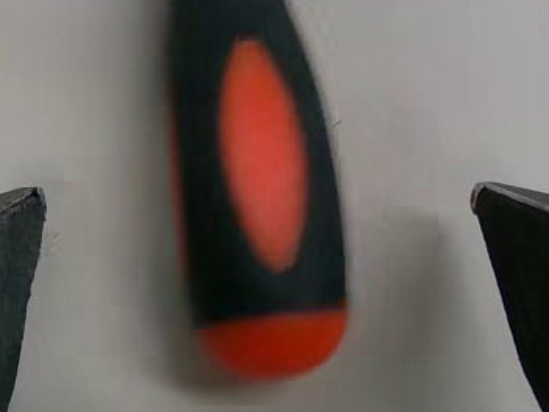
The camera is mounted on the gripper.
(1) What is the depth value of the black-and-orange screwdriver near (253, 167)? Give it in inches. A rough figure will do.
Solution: 4 inches
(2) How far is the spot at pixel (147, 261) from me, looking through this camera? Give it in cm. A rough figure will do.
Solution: 11 centimetres
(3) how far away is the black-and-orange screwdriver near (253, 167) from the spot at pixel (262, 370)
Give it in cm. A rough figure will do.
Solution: 3 centimetres
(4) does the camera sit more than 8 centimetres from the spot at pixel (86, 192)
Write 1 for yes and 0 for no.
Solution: 1
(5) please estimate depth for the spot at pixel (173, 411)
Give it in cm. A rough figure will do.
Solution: 10 centimetres
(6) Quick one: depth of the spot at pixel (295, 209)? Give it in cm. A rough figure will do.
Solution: 9 centimetres
